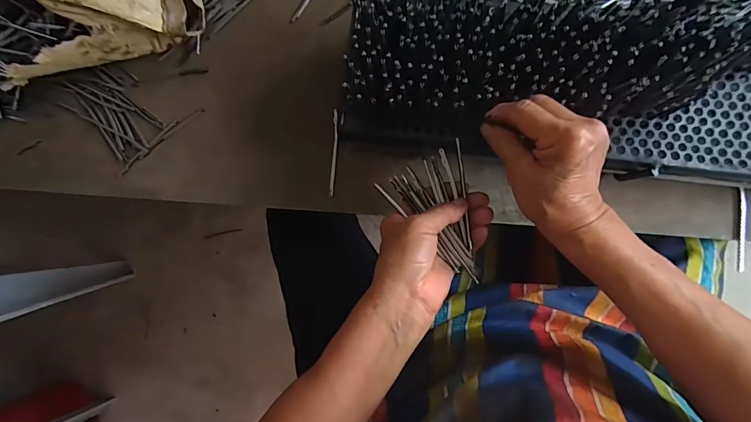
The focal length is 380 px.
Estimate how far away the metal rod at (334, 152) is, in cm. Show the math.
Opposite edges: (336, 109), (331, 196)
Physical size ~ 10.8 cm
Size in the image = sqrt((336 - 331)**2 + (196 - 109)**2) = 87 px
Distance = focal length * physical size / size in the image = 380 * 10.8 / 87 = 47.2 cm
